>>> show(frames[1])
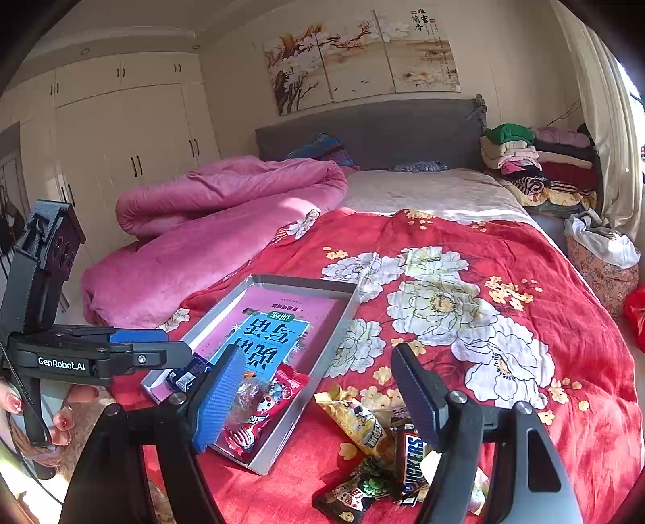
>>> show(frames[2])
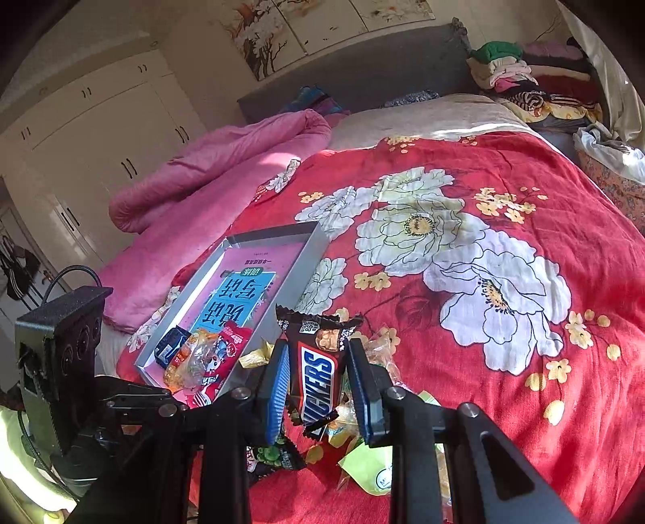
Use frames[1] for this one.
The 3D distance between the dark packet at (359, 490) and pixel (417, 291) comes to 31 centimetres.
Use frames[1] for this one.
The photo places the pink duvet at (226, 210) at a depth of 80 centimetres.
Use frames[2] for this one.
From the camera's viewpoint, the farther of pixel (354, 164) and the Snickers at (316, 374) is pixel (354, 164).
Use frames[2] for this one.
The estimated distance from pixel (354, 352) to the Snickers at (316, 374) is 2 centimetres.
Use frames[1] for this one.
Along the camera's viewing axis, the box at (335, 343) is 31 centimetres out.
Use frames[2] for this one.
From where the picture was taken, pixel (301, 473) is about 15 centimetres away.
